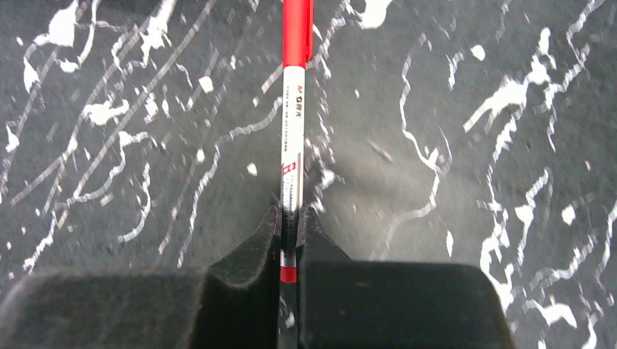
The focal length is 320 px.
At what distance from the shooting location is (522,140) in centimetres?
15.3

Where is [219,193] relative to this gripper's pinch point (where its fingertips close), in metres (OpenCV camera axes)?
(-0.036, -0.010, 0.005)

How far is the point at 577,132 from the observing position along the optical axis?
6.00 inches

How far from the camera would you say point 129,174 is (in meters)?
0.156

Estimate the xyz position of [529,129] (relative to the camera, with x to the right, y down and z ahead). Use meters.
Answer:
(0.108, -0.024, 0.153)

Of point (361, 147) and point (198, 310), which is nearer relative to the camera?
point (198, 310)

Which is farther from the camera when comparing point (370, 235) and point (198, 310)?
point (370, 235)

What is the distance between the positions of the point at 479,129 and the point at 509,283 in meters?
0.076

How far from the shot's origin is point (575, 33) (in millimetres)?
154

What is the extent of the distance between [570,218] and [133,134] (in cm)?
21.8

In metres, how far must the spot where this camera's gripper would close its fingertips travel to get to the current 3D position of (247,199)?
0.024

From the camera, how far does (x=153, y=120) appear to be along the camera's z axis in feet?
0.512

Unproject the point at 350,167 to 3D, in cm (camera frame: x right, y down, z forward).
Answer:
(2.0, -0.5, 15.4)

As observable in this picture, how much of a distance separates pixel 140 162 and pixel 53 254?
0.063 m

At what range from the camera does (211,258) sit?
0.504ft

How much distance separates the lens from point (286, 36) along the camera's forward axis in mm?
137

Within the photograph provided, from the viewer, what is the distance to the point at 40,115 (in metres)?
0.157

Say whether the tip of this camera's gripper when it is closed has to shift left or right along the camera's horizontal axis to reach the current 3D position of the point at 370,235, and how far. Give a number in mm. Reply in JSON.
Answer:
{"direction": "right", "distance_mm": 38}

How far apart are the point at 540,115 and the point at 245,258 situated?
6.14 inches

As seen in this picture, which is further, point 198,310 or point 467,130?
point 467,130

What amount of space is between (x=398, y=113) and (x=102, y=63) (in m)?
0.150

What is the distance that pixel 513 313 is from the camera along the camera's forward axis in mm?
150

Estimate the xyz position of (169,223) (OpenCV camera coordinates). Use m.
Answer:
(-0.068, 0.022, 0.154)

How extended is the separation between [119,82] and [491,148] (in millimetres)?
187

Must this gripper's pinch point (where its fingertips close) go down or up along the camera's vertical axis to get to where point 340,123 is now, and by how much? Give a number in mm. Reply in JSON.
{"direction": "up", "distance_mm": 44}
